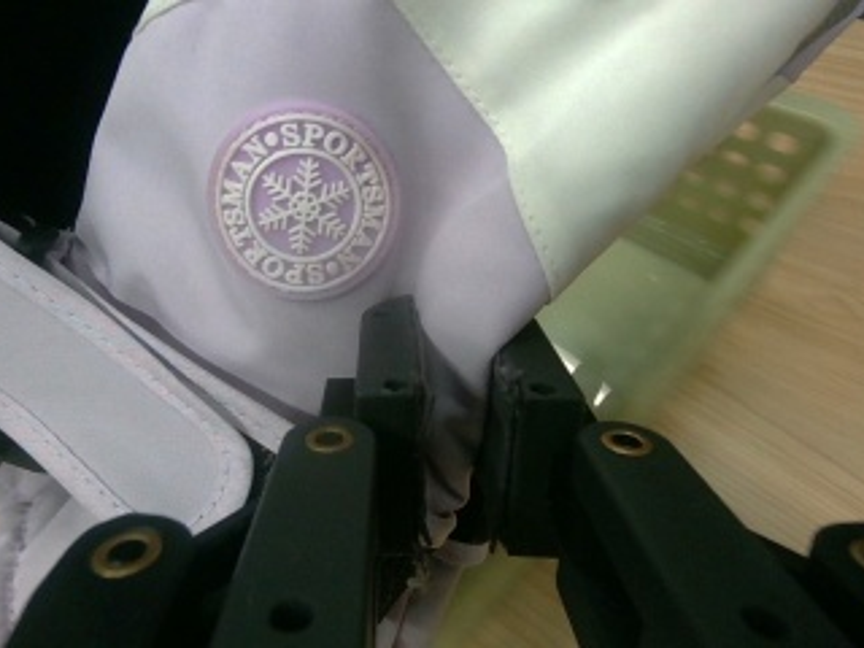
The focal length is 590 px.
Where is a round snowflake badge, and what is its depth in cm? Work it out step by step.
Pixel: (303, 203)
Opposite edges: (245, 131), (361, 273)
Apparent span = √((361 - 245)² + (273 - 131)²) = 183 px
Real span ≈ 2.7 cm
Depth = focal length · real span / apparent span = 590 · 2.7 / 183 = 8.7 cm
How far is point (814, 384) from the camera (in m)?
0.241
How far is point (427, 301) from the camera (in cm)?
9.3
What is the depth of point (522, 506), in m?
0.080
